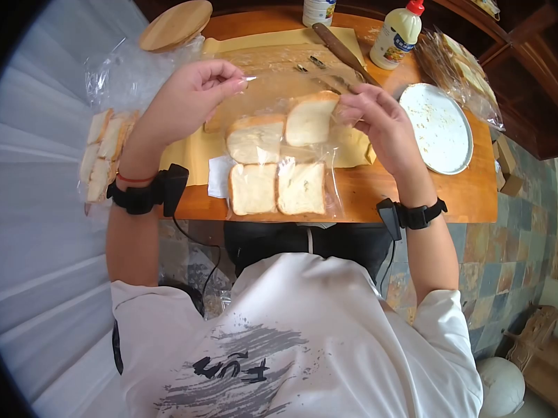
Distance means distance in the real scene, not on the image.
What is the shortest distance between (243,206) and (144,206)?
191 mm

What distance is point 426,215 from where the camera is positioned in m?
0.267

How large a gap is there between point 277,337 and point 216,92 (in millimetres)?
310

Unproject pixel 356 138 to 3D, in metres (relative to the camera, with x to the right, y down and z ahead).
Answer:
(0.152, -0.144, 0.396)

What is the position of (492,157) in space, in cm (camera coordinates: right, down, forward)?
(61.2, -16.1, 37.2)

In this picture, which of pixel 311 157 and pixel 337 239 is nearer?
pixel 311 157

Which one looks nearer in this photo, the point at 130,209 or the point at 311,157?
the point at 130,209

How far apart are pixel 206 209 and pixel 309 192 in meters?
0.204

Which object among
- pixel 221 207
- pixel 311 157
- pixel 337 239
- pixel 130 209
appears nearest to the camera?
pixel 130 209

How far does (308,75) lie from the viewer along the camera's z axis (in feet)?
1.274

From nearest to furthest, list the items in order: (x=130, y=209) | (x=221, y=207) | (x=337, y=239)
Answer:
1. (x=130, y=209)
2. (x=221, y=207)
3. (x=337, y=239)

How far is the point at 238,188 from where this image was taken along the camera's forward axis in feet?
1.259

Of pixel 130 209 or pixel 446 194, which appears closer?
pixel 130 209

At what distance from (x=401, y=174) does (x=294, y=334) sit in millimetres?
277

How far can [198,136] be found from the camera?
0.407 meters

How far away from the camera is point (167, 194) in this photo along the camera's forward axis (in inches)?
10.03

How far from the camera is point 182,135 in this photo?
7.78 inches

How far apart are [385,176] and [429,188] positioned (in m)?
0.138

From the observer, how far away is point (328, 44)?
0.376m

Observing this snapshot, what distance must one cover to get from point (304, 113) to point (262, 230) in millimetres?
349

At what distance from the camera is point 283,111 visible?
0.281 metres

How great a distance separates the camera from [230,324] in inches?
10.36

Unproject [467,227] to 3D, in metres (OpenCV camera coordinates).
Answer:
(1.320, 0.121, 1.071)
